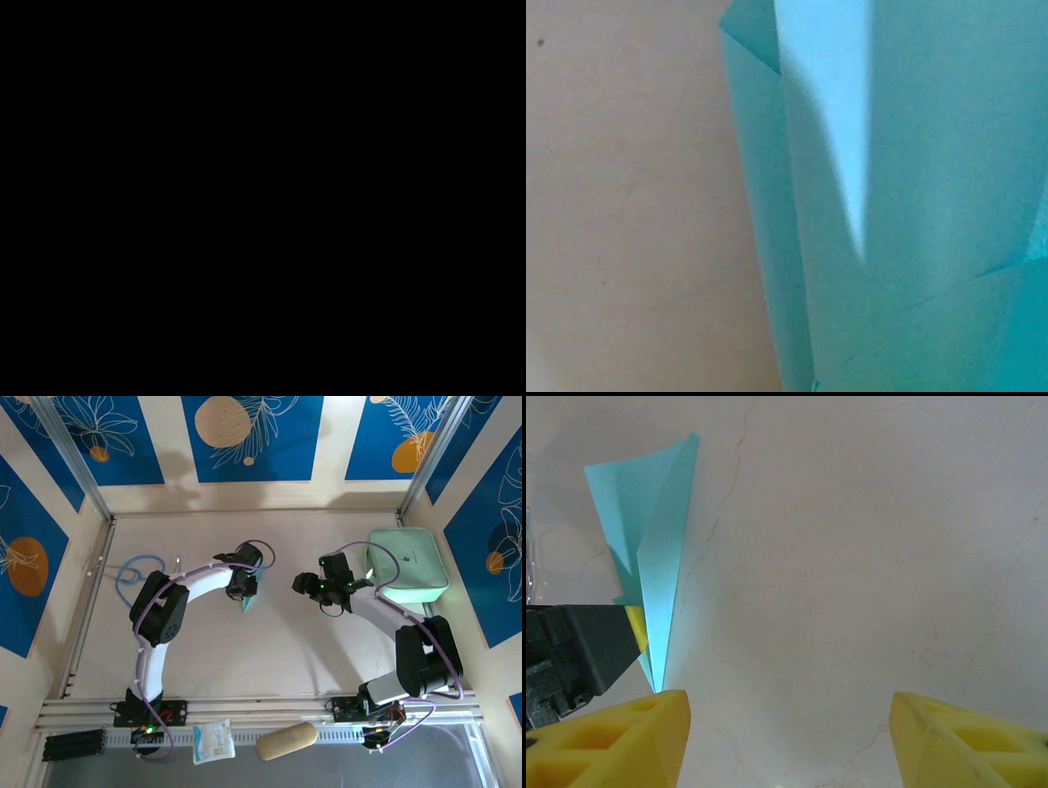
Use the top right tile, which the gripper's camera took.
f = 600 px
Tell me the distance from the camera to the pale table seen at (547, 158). 96 millimetres
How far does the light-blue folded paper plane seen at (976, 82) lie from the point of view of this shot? 91 millimetres
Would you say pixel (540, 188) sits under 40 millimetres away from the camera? no
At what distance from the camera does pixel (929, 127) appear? 90 millimetres
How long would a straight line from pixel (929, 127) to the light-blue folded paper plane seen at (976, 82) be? 11 millimetres
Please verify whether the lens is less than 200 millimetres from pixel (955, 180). yes
